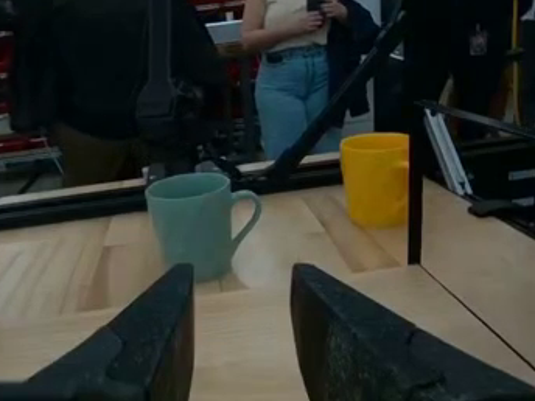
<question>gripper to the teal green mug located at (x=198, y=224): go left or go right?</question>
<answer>left</answer>
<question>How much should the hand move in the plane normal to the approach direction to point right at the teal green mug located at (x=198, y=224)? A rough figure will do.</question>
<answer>2 centimeters to the left, 14 centimeters down</answer>
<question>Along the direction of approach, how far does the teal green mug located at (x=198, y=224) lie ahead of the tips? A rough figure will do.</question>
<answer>around 38 centimeters</answer>
